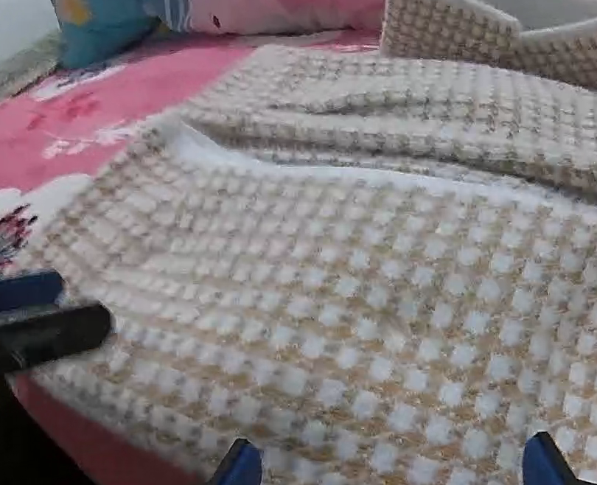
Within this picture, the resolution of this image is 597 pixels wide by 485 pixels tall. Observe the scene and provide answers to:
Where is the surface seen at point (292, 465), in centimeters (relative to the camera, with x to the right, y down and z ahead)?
(-0.4, 6.6, 12.5)

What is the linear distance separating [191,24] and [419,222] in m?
0.691

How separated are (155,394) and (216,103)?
21.9cm

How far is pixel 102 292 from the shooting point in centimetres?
21.6

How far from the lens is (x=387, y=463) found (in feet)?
0.384

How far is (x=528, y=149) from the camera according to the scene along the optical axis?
0.661ft

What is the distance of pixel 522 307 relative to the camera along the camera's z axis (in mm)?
143

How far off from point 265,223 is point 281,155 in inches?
2.90

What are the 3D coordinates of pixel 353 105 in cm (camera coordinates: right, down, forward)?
(3.2, -8.8, 28.0)

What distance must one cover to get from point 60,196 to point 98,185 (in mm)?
83

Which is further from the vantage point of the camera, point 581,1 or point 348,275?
point 581,1

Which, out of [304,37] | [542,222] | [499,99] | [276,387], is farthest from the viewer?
[304,37]

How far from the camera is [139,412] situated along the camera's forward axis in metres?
0.160

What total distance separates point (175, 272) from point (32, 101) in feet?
2.377

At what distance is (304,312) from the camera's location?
15.7cm

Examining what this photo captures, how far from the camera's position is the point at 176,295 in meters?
0.196

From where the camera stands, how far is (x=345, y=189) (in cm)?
20.2

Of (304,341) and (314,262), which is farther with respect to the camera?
(314,262)

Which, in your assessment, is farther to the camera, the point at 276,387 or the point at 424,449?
the point at 276,387

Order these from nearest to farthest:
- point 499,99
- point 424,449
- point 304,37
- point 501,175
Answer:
point 424,449 → point 501,175 → point 499,99 → point 304,37

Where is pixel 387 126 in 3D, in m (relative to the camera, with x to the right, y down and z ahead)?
(0.048, -0.067, 0.249)

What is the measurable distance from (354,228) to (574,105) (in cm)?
18.7

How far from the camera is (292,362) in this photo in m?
0.145
